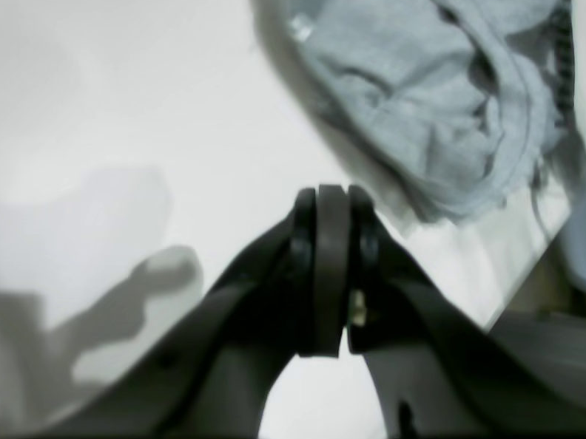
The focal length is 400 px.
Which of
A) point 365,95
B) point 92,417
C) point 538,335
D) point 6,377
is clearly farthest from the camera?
point 538,335

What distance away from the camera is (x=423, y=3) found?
27.0 centimetres

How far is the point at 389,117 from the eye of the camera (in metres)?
0.266

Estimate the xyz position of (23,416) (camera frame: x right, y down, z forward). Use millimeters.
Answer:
(-119, 88, 183)

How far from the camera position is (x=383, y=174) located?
11.49 inches

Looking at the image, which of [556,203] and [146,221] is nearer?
[146,221]

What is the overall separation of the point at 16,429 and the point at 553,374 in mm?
415

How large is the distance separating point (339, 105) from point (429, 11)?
95 millimetres

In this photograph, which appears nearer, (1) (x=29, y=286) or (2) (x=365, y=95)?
(1) (x=29, y=286)

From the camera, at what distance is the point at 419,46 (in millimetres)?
268

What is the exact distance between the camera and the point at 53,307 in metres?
0.192

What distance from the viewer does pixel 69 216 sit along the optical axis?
0.641ft

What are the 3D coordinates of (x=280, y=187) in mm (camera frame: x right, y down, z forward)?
(-7, -20, 252)

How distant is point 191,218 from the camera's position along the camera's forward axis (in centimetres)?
22.5

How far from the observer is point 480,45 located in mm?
287

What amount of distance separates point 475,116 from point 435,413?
0.906ft

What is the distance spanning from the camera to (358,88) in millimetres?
258

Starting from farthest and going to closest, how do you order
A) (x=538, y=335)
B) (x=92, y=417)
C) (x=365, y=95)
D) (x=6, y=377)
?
(x=538, y=335) → (x=365, y=95) → (x=6, y=377) → (x=92, y=417)

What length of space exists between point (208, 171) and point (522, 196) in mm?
326

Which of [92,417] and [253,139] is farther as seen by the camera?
[253,139]

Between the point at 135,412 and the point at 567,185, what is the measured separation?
0.524 meters

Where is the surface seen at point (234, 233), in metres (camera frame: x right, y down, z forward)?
(-0.033, 0.009, 0.237)

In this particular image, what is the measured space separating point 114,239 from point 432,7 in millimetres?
249
